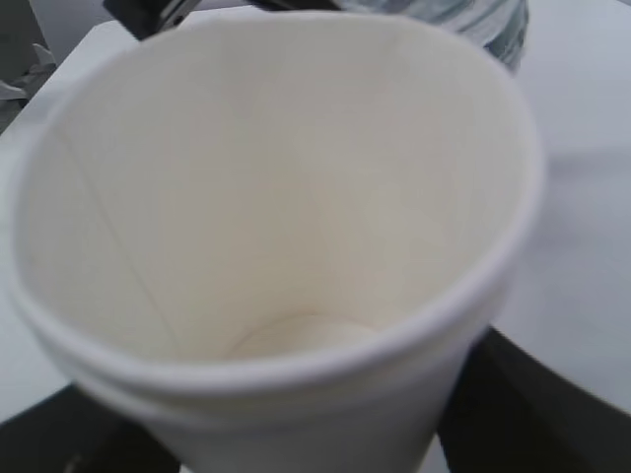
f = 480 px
Query: Estimate how far from the lens the surface at <596, 304> is.
Result: Roughly 21.3 centimeters from the viewpoint.
Query: Tell me which of the surface at <585, 86> and the surface at <455, 405> sits nearer to the lens.
Result: The surface at <455, 405>, by the look of it.
Query: How much farther away does the surface at <11, 61> sit than the surface at <531, 375>?
Result: Approximately 244.3 centimeters.
Query: What's the straight distance from the surface at <596, 304> over to the surface at <60, 410>?
Result: ~21.4 centimeters
Query: Tell me the distance between the camera and the surface at <595, 143>.
Result: Maybe 32.8 centimeters.
Query: Depth to the surface at <60, 410>, please.
Result: Depth: 7.2 centimeters.
Query: Give an estimate of the distance between the surface at <11, 61> and the surface at <531, 375>.
Result: Straight line: 305.0 centimeters.
